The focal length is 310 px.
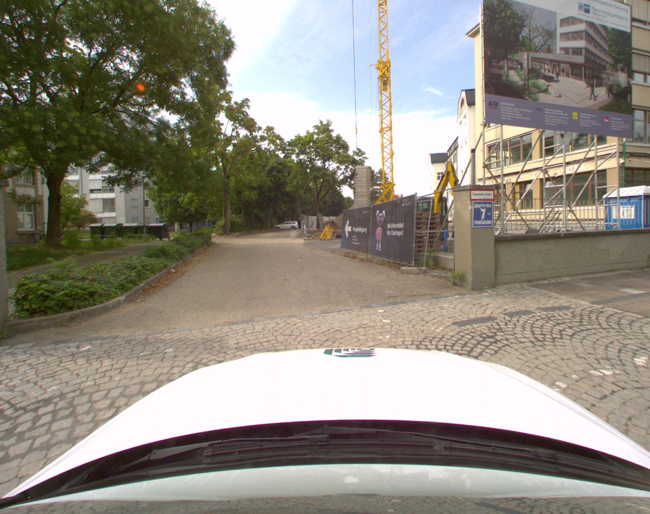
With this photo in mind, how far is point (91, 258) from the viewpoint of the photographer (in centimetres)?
1311

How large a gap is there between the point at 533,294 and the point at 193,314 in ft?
19.8

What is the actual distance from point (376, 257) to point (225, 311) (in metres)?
6.59

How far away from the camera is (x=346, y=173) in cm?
3131

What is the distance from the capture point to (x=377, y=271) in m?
8.86

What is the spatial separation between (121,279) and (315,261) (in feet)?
22.1

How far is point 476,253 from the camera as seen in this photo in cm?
584

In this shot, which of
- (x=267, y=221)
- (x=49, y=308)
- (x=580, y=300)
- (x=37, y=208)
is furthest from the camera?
(x=267, y=221)

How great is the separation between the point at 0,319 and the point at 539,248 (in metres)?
8.92

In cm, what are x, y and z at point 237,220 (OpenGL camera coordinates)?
(-972, 409, -3575)

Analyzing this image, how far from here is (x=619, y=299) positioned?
5141mm

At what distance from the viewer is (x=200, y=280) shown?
8.96 metres

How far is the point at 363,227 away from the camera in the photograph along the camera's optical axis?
12102 mm

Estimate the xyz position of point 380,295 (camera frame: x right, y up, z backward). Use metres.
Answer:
(1.07, -0.71, -5.94)

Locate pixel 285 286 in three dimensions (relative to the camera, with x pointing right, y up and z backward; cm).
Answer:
(-87, -63, -729)

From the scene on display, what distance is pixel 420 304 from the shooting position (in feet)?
17.7

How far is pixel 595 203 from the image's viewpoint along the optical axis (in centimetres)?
693

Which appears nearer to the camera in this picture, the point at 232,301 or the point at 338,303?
the point at 338,303

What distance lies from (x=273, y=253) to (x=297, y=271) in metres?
6.31

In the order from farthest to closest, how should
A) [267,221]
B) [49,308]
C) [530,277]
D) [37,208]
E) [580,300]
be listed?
[267,221] → [37,208] → [530,277] → [580,300] → [49,308]

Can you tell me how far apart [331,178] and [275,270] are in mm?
28840

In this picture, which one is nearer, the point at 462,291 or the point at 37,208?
the point at 462,291

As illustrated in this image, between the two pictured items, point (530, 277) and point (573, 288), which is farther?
point (530, 277)
